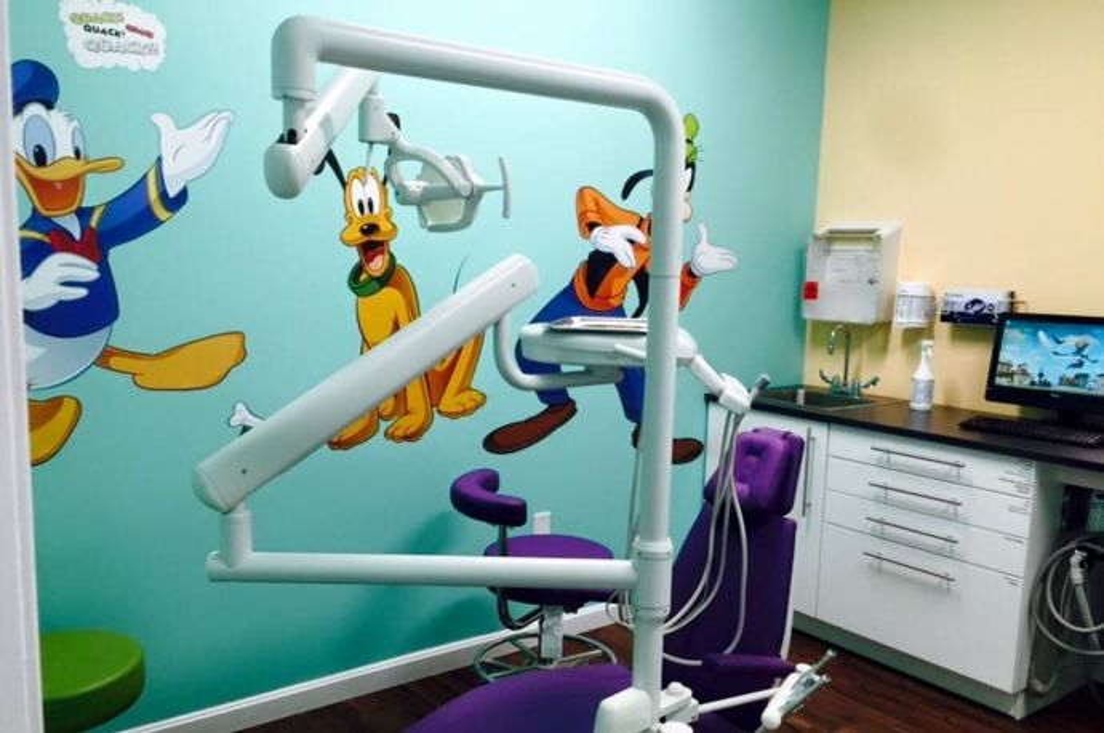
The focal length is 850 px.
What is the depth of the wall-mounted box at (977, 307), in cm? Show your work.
Opposite edges: (940, 305), (1013, 307)
Physical size ~ 28.2 cm
Size in the image = sqrt((1013 - 940)**2 + (307 - 305)**2) = 73 px
Distance = focal length * physical size / size in the image = 850 * 28.2 / 73 = 328.4 cm
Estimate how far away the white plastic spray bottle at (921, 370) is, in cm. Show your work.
Opposite edges: (924, 339), (921, 411)
Physical size ~ 28.7 cm
Size in the image = sqrt((924 - 921)**2 + (411 - 339)**2) = 72 px
Distance = focal length * physical size / size in the image = 850 * 28.7 / 72 = 338.8 cm
